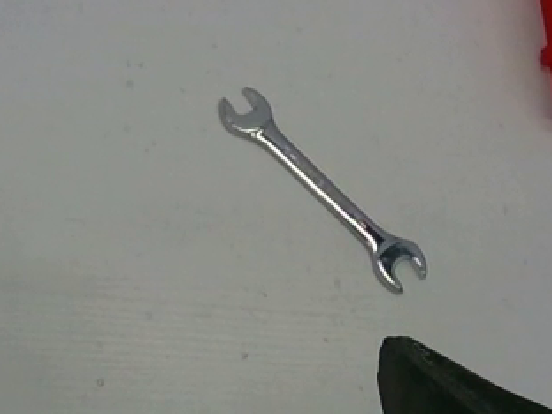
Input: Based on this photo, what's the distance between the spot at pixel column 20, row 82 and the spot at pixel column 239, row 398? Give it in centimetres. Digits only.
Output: 22.8
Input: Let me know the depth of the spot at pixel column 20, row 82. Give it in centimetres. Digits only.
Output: 40.8
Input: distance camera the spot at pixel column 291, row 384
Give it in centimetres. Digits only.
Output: 40.4
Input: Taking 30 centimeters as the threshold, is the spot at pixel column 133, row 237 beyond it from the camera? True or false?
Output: true
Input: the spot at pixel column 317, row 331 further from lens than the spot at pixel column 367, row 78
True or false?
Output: false
